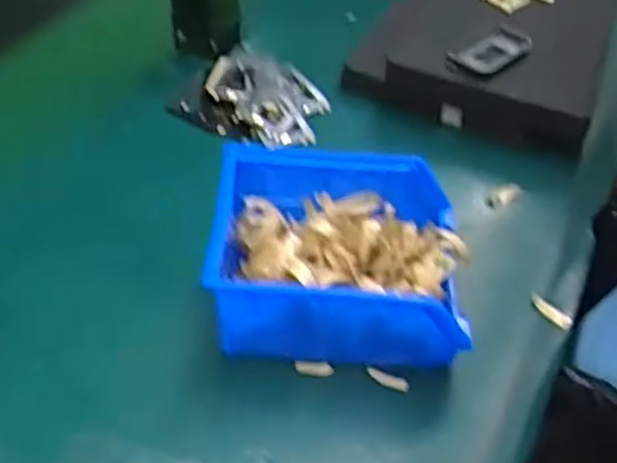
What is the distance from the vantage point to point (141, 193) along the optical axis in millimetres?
517

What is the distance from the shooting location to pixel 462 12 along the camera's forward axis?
61.6 centimetres

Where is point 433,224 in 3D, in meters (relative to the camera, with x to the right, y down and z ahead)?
(0.076, -0.004, 0.458)

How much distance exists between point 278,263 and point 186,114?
0.703 feet

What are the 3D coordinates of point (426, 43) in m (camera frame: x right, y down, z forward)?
(0.094, -0.148, 0.591)

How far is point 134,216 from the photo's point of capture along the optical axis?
49.7cm

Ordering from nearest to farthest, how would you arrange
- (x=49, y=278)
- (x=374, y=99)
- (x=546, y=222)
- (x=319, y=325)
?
(x=319, y=325), (x=49, y=278), (x=546, y=222), (x=374, y=99)

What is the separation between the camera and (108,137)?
0.555 metres

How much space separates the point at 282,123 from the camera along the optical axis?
56.5cm

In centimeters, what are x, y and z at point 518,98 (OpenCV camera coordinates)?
(15.4, -9.7, 54.9)

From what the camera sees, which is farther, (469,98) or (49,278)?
(469,98)

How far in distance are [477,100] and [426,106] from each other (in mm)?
42

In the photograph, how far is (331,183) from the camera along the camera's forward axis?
449mm

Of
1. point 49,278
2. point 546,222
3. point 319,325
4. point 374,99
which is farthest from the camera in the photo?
point 374,99

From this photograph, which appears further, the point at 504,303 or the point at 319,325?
the point at 504,303

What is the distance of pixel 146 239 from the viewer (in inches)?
18.93

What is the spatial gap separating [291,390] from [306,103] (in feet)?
0.828

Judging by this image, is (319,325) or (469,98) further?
(469,98)

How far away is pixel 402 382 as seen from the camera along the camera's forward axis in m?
0.422

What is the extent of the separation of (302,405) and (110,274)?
0.142 m

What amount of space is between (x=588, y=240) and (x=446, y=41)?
192 mm

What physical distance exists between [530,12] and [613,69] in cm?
9.6

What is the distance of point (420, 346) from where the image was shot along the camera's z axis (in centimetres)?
40.6
